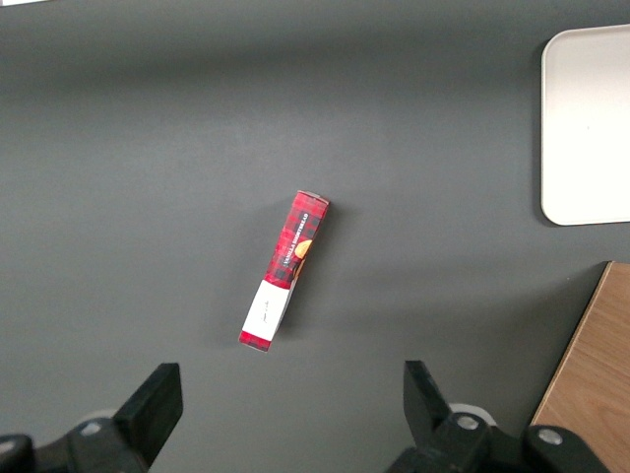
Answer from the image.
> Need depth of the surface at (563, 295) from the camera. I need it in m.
0.550
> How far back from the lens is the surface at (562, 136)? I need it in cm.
52.0
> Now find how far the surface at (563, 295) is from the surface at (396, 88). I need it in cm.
38.1
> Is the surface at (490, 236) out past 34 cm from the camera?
yep
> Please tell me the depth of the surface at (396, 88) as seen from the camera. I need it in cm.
51.9
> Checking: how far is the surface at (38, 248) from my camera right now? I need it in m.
0.567
